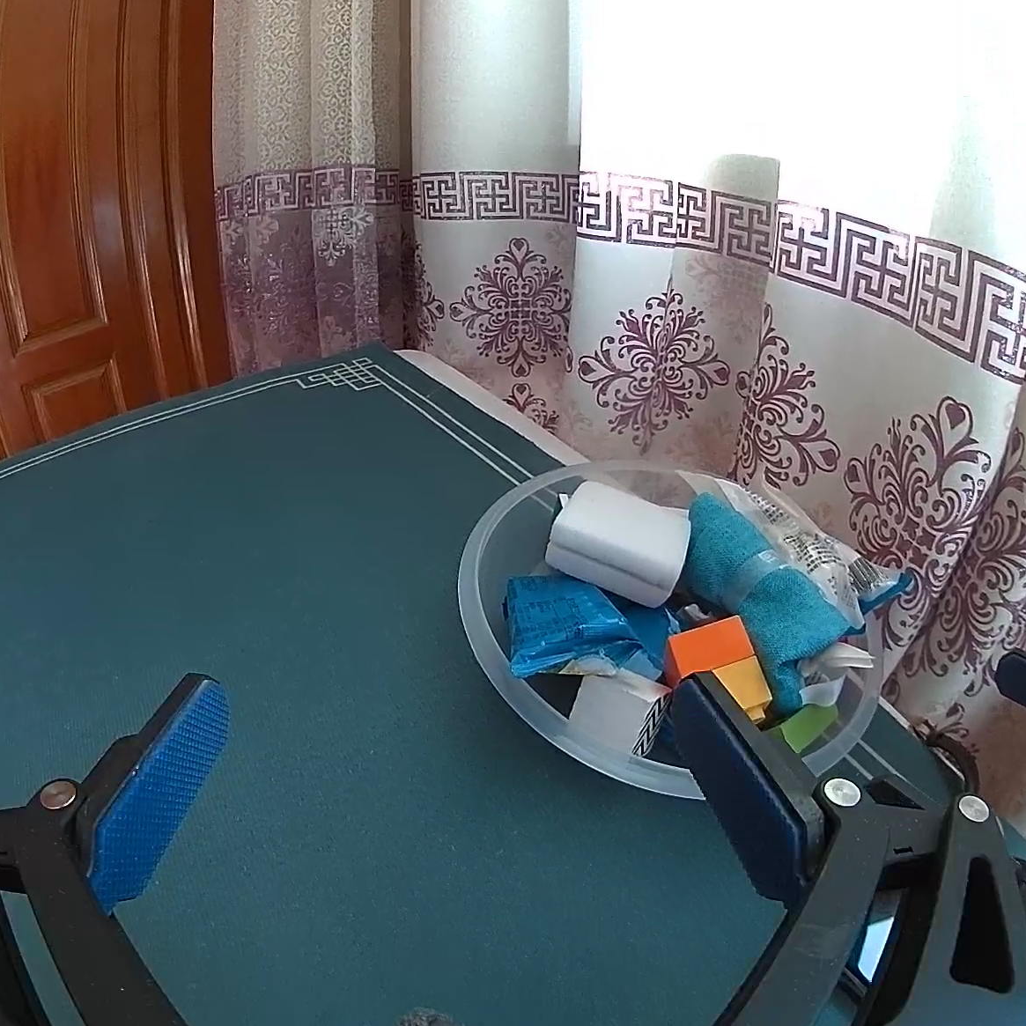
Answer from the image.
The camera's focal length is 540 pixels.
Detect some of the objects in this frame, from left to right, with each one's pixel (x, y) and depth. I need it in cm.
clear plastic bowl: [510, 540]; 28.9 cm
blue snack packet: [554, 622]; 20.0 cm
small white box: [624, 711]; 18.7 cm
orange block: [712, 646]; 18.6 cm
orange block: [744, 680]; 17.4 cm
rolled teal towel: [785, 616]; 17.9 cm
green block: [802, 728]; 16.7 cm
white plastic packet: [824, 675]; 17.2 cm
white plastic packet: [854, 584]; 20.5 cm

